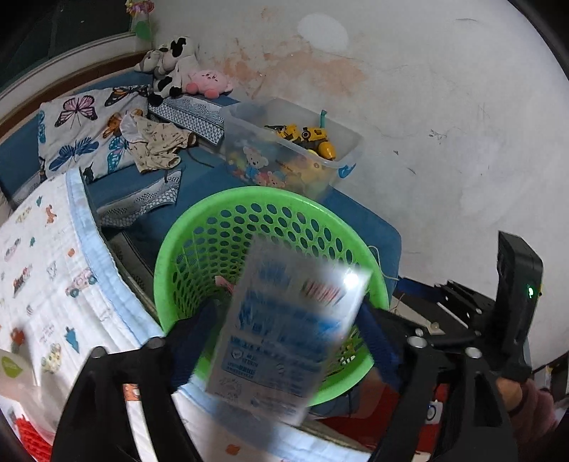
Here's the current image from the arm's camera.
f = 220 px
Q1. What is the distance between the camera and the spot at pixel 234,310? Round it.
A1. Maybe 11 cm.

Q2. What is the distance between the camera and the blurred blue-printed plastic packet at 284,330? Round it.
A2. Maybe 10 cm.

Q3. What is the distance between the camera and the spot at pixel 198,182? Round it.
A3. Maybe 72 cm.

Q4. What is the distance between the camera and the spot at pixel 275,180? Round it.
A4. Maybe 67 cm.

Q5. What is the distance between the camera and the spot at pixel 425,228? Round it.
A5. Maybe 75 cm.

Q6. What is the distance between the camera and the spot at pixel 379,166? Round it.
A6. Maybe 73 cm.

